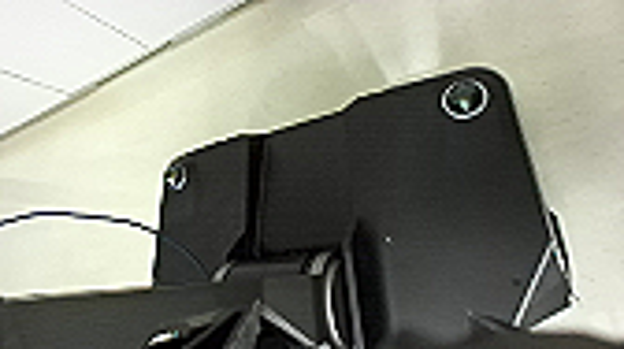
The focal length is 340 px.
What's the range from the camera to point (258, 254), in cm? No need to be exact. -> 57 cm
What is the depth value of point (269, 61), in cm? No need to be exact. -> 97 cm
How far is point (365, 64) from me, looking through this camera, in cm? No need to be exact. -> 84 cm
